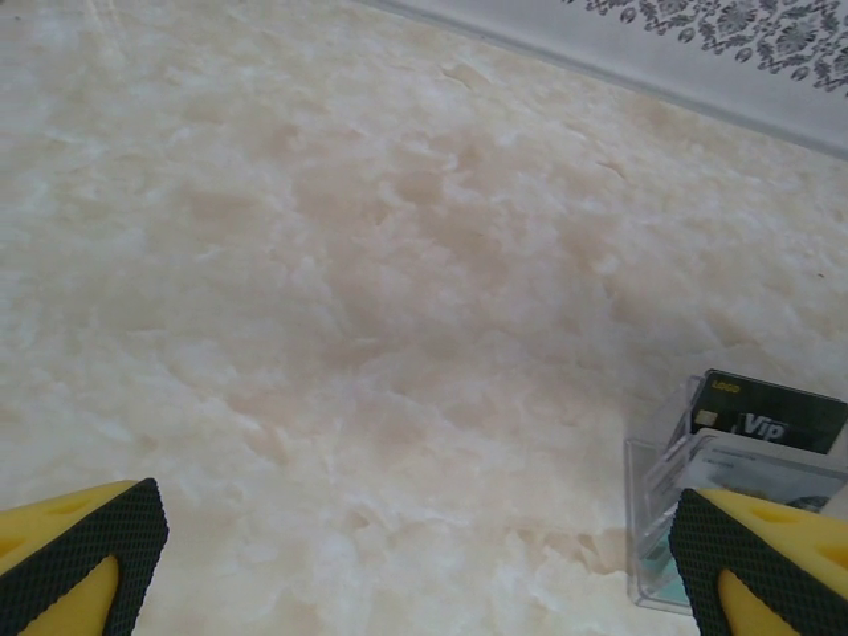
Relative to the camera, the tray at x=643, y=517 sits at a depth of 30.5 cm.
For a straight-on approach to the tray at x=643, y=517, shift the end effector 13.2 cm to the right and 16.5 cm down.
